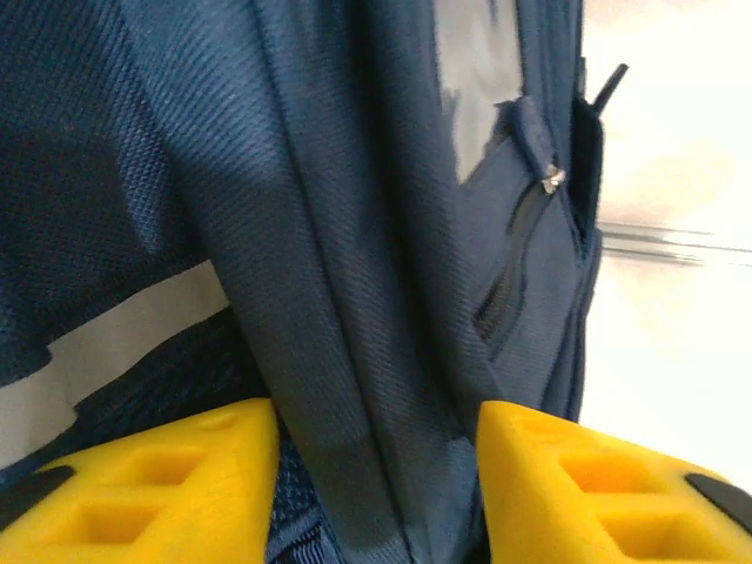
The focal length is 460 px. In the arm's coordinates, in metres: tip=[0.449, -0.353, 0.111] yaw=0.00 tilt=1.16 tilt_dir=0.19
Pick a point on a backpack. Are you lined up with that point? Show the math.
Backpack: at (320, 206)
Going straight down, the gripper lands at: (379, 423)
Offset right in the image ≈ -0.013 m
Offset up in the image ≈ 0.047 m
Image right, in the arm's axes = (cos(yaw), sin(yaw)) = (cos(0.00), sin(0.00)) = (1.000, 0.000)
Image up, in the arm's axes = (-sin(yaw), cos(yaw)) = (0.000, 1.000)
Move = offset right · image right + offset up · image up = -0.013 · (1.000, 0.000) + 0.047 · (0.000, 1.000) = (-0.013, 0.047) m
New position = tip + move = (0.449, -0.353) + (-0.013, 0.047) = (0.436, -0.306) m
Length of the move = √((-0.013)² + 0.047²) = 0.049 m
Lined up (within 0.02 m)? 0.049 ≥ 0.02, so no
